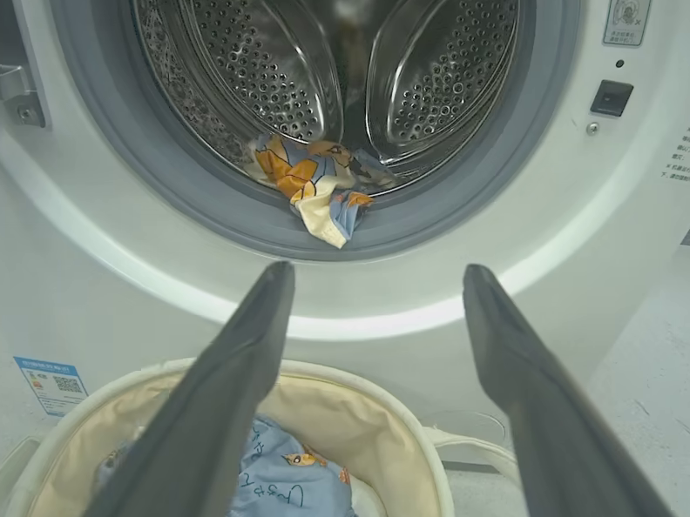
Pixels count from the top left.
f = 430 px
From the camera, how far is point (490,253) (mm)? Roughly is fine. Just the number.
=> 355
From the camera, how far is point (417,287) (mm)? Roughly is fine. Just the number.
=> 388
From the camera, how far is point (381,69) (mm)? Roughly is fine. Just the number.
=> 312
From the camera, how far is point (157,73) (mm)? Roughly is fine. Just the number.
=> 324
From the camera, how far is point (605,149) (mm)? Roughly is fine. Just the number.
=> 285
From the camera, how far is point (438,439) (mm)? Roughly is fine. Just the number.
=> 405
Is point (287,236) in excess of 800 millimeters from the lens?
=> No
